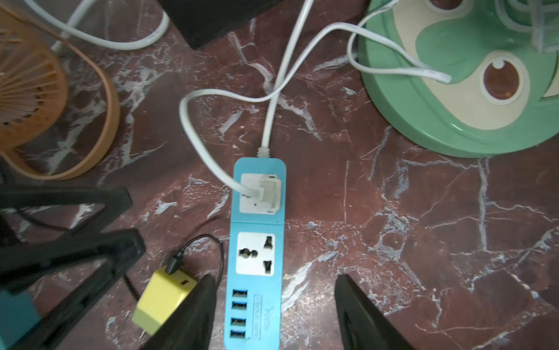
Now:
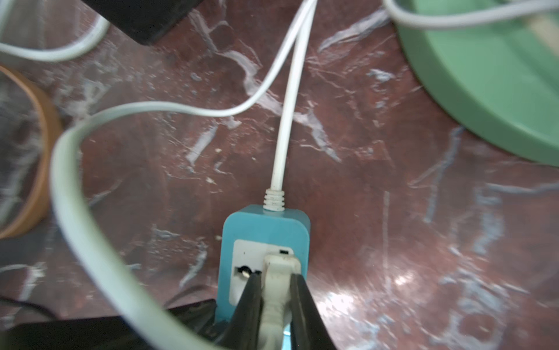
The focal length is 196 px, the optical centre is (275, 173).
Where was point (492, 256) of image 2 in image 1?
[402, 200]
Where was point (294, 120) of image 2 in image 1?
[295, 112]
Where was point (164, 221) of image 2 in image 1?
[198, 172]
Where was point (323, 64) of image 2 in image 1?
[315, 80]
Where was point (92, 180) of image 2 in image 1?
[142, 140]
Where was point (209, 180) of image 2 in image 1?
[234, 146]
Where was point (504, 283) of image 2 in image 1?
[407, 215]
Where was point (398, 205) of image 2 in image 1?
[353, 169]
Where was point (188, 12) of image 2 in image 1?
[227, 33]
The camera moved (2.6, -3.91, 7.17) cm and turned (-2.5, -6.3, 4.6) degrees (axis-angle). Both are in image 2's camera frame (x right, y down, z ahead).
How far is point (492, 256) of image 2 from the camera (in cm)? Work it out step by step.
In image 1: (402, 200)
Lens distortion: small
With the camera's turn undone = (402, 200) rotated by (2.5, 6.3, -4.6) degrees = (436, 181)
Shift in y = 181 - 256 = -75 px
Pixels from centre = 181 - 173 = 8 px
Depth = (focal length · move down - pixels from centre · move ahead) / shift = (196 · (-3.91) - 8 · 7.17) / (-75) = (-766.36 - 57.36) / (-75) = -823.72 / (-75) = 11.0 cm
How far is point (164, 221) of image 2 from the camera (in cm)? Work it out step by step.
In image 1: (198, 172)
Lens distortion: small
With the camera's turn undone = (198, 172) rotated by (2.5, 6.3, -4.6) degrees = (222, 169)
Shift in x = 222 - 164 = 58 px
Pixels from centre = 222 - 275 = -53 px
Depth = (focal length · move right - pixels from centre · move ahead) / shift = (196 · 2.6 - (-53) · 7.17) / 58 = (509.6 - (-380.01)) / 58 = 889.61 / 58 = 15.3 cm
